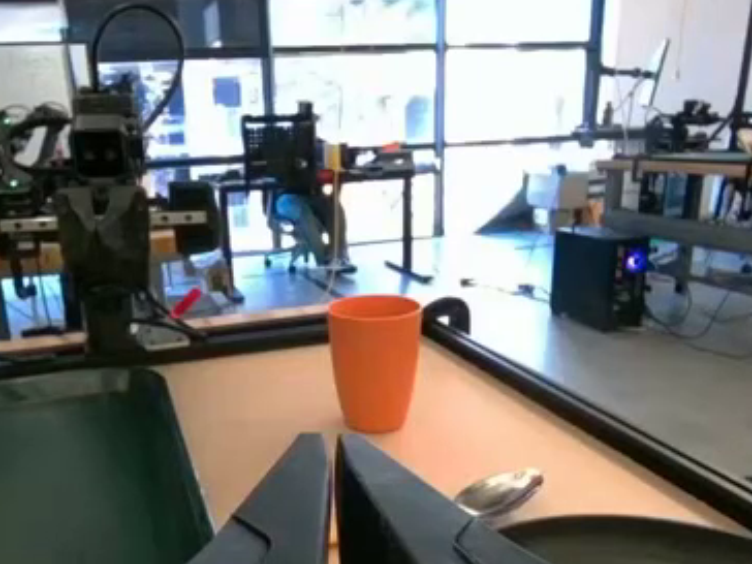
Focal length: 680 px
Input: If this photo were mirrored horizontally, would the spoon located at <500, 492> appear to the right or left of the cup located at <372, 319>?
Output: left
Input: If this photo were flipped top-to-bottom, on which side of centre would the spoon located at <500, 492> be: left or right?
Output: right
